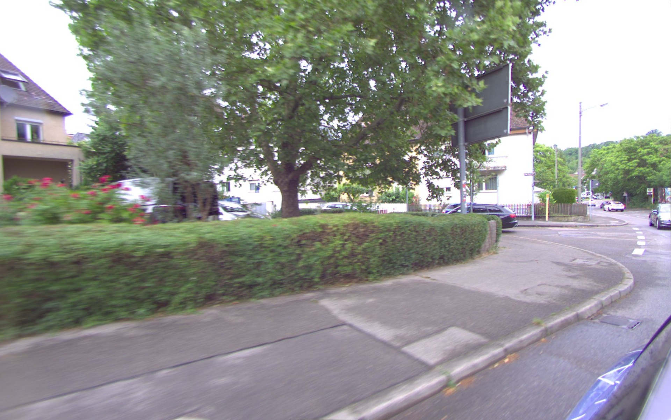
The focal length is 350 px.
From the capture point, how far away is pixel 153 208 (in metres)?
6.43

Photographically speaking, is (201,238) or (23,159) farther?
(23,159)

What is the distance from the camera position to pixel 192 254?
165 inches

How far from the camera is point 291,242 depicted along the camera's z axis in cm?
493

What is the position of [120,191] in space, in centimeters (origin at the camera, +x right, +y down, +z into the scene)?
(-339, -22, 559)

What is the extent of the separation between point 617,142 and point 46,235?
9118 centimetres

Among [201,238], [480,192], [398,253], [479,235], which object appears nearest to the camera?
[201,238]

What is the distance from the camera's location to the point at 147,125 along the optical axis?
5729 millimetres

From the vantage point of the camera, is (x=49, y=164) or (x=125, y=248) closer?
(x=125, y=248)

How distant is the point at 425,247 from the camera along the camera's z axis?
6.86 m

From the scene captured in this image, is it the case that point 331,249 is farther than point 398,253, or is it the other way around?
point 398,253

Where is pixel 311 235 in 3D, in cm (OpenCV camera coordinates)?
(-30, 43, 529)

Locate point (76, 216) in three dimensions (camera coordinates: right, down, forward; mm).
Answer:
(-3551, 147, 4845)

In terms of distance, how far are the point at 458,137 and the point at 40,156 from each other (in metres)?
23.5

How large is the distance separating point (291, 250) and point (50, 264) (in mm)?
2671

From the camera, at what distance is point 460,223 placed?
24.6ft

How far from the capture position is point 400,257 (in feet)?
20.9

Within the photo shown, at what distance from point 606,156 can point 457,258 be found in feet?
273

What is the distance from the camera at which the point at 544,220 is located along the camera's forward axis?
22744mm

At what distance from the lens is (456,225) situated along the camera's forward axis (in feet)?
24.4

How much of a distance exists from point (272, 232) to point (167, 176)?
2745mm

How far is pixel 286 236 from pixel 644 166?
72669 mm

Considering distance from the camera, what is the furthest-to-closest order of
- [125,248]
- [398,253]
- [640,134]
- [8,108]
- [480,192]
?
1. [640,134]
2. [480,192]
3. [8,108]
4. [398,253]
5. [125,248]
